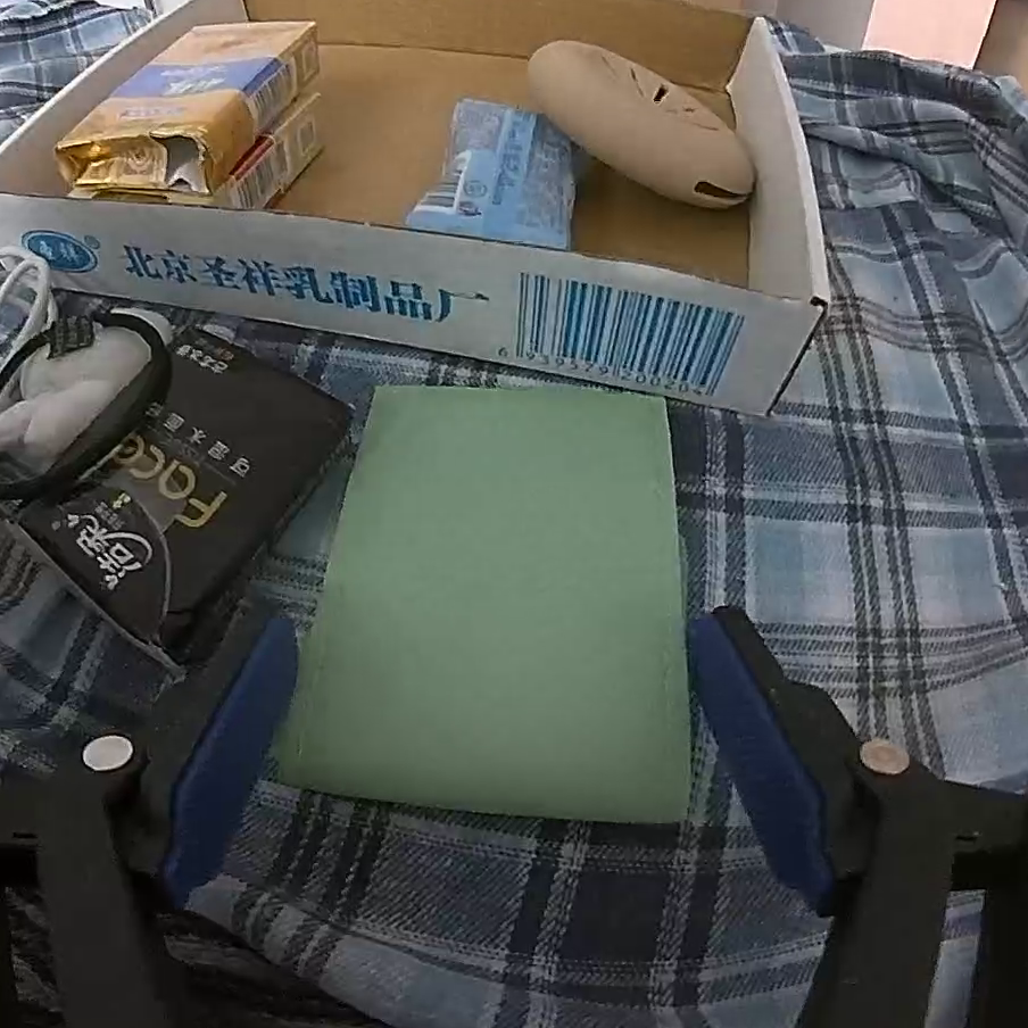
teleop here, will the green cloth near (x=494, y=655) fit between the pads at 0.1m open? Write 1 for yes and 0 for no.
1
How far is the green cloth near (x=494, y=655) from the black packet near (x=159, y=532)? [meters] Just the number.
0.065
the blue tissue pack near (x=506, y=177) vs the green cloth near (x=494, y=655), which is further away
blue tissue pack
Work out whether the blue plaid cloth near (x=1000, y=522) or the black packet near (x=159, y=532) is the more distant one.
blue plaid cloth
